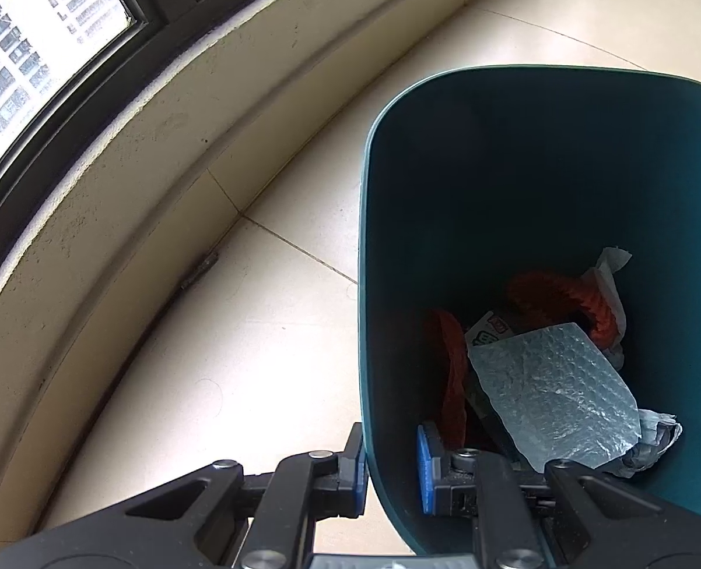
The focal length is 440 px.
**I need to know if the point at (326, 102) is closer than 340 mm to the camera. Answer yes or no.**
no

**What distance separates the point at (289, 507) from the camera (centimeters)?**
Looks like 8 cm.

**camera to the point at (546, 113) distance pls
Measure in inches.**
Looks like 8 in.

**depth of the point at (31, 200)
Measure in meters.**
The camera is 0.40 m from the point at (31, 200).

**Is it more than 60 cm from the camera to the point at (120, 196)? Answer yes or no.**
no

